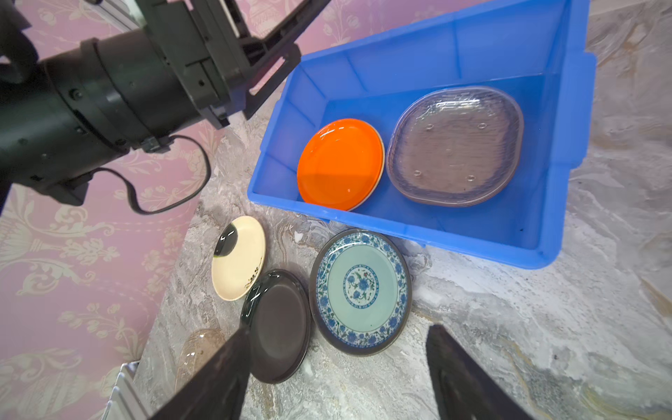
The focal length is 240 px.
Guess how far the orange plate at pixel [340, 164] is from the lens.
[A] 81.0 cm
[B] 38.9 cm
B
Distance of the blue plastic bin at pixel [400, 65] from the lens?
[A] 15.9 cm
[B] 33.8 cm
B
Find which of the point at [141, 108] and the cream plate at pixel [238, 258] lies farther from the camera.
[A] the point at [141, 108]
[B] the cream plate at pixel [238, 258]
B
